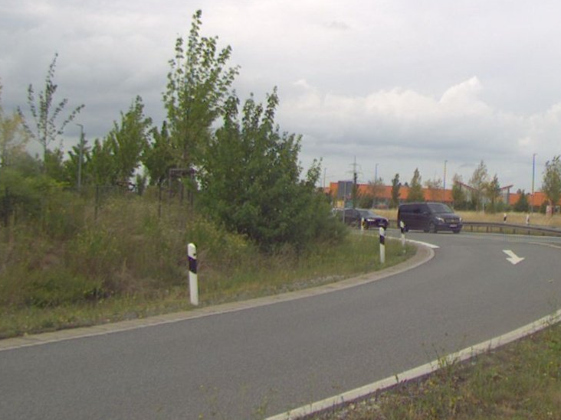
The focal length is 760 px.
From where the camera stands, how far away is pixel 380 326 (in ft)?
31.2

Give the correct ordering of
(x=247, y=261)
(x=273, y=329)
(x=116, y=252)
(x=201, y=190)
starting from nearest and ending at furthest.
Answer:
1. (x=273, y=329)
2. (x=116, y=252)
3. (x=247, y=261)
4. (x=201, y=190)

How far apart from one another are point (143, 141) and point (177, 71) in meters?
17.4

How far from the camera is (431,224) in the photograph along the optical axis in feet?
150

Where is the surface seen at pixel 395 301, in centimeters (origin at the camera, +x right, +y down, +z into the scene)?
(187, 142, 1220)

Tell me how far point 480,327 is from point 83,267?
9.32m

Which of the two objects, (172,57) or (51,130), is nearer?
(172,57)

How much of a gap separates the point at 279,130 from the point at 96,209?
7892 mm

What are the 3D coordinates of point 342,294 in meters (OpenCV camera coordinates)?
(1.10, 1.45, 13.38)

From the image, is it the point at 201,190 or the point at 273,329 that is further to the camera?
the point at 201,190

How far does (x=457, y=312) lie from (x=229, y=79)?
15.3m

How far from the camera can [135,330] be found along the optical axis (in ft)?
32.6

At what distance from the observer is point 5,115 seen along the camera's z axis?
25.1 meters

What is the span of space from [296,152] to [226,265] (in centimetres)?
734

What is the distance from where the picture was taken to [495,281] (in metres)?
14.7

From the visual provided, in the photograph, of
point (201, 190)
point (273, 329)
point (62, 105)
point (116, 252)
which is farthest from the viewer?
point (62, 105)

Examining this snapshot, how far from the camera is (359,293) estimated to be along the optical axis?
13631 mm

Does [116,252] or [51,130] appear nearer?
[116,252]

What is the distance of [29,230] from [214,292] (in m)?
4.36

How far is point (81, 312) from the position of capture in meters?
11.8

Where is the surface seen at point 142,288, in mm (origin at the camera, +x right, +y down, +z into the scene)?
(-2802, 1557, 15939)

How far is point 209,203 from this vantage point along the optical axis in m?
23.7

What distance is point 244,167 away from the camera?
74.4 feet
